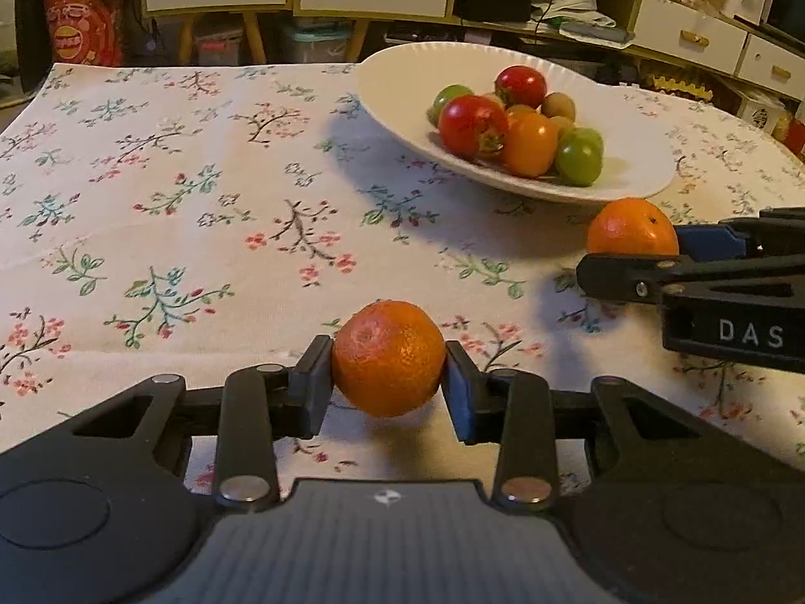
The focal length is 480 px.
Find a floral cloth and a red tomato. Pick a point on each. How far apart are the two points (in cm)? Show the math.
Floral cloth: pixel (152, 221), depth ≈ 23.0 cm
Red tomato: pixel (473, 126), depth ≈ 25.0 cm
Gap across the image ≈ 17.7 cm
Depth gap = 25.0 - 23.0 = 2.0 cm
Distance = √(gap across the image² + depth gap²) = √(17.7² + 2.0²) = 17.8 cm
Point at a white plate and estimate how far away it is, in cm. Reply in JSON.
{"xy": [402, 79], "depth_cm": 31.6}
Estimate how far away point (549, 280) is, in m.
0.226
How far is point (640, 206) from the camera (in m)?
0.182
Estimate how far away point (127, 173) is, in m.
0.257
